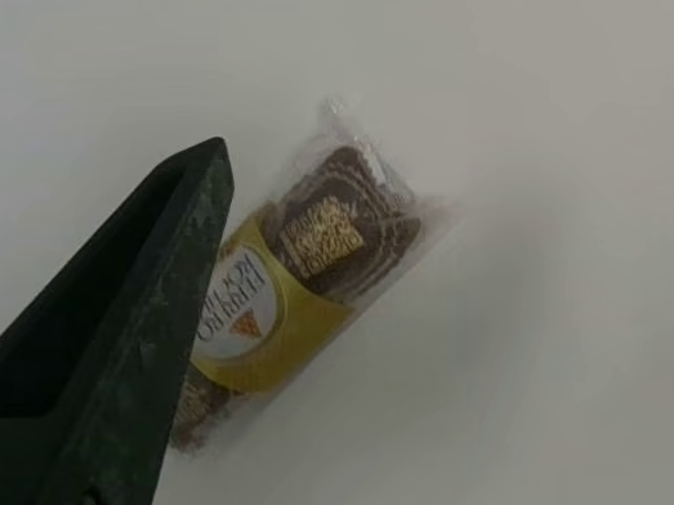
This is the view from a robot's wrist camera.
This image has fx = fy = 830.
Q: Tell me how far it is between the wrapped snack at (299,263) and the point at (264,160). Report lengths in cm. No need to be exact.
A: 5 centimetres
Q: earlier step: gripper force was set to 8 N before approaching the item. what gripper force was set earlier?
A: 8 N
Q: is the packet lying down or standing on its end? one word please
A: lying
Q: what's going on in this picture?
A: a dark gripper finger is next to a brown and yellow packet in clear plastic, lying on a plain pale surface.
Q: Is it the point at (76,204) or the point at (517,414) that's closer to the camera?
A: the point at (517,414)
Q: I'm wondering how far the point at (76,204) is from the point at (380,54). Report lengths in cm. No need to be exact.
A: 13 centimetres
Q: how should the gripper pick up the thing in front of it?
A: grip it gently around the middle so it doesn't get crushed.
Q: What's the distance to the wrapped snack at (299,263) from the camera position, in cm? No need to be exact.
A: 25 centimetres
